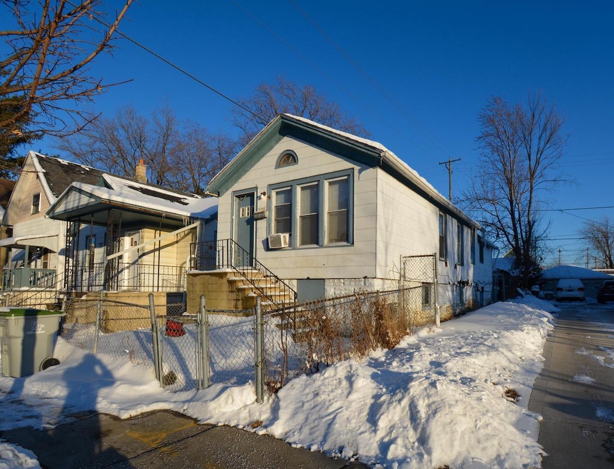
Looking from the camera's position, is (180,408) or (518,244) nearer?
(180,408)

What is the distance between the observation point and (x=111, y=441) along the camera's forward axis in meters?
4.43

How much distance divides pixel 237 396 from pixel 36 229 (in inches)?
792

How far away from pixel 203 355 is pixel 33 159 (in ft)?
64.1

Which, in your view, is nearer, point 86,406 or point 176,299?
point 86,406

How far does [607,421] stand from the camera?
178 inches

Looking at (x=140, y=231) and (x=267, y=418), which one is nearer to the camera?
(x=267, y=418)

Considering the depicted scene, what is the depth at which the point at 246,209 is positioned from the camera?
12836mm

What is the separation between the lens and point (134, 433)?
4633 mm

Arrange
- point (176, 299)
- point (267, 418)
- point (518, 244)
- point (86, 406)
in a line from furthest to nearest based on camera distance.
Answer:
point (518, 244), point (176, 299), point (86, 406), point (267, 418)

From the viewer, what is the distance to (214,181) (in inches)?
525

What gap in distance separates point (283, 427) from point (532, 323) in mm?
9050

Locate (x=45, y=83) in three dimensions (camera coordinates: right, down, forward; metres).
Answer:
(-2.33, -1.35, 3.85)

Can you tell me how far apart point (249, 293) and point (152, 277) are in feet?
22.5

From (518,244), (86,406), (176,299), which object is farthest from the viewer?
(518,244)

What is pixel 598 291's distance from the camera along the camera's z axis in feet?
97.7

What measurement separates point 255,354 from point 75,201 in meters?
11.4

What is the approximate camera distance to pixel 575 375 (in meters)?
6.40

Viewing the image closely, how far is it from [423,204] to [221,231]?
6274 mm

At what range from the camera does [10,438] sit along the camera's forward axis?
4.54 meters

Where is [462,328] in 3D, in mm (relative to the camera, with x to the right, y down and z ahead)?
(3727, 2248, 10305)

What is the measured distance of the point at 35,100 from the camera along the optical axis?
375cm

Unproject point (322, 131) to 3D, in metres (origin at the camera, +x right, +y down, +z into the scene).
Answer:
(0.40, -2.60, 10.80)
